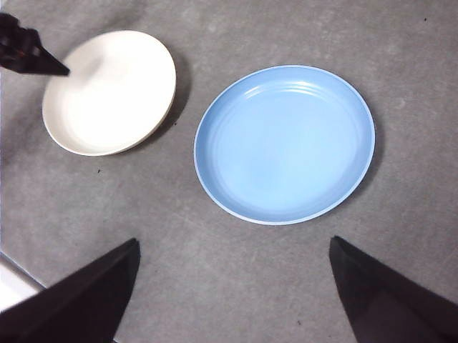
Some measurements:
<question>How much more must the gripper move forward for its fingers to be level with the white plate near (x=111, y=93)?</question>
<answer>39.4 cm</answer>
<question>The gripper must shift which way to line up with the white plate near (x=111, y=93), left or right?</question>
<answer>left</answer>
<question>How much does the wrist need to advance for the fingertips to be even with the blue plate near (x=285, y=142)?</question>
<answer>26.1 cm</answer>
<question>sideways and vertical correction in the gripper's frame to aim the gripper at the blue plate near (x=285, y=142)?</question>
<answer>right 5.9 cm, then down 3.4 cm</answer>
